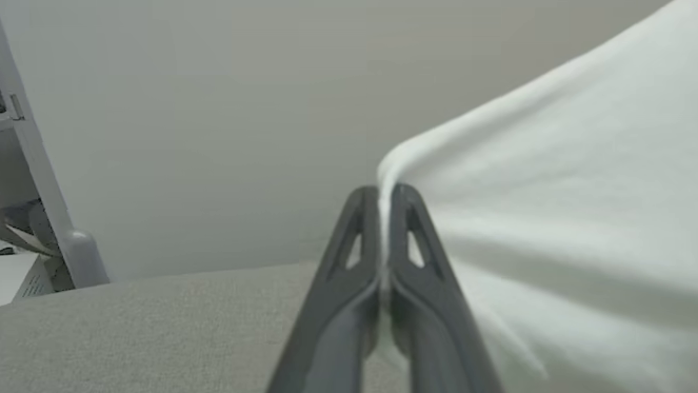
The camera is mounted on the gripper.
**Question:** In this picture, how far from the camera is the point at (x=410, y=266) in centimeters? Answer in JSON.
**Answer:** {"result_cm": 8.3}

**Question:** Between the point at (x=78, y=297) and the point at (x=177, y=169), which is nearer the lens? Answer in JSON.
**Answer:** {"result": "point at (x=78, y=297)"}

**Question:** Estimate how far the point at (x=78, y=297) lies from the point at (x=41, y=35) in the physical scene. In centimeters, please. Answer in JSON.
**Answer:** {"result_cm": 30.6}

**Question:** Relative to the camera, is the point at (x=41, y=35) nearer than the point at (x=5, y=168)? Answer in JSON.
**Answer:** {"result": true}

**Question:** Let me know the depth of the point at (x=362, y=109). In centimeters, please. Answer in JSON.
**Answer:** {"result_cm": 66.2}

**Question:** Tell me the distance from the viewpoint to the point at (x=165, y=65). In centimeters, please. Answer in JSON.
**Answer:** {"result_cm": 61.3}

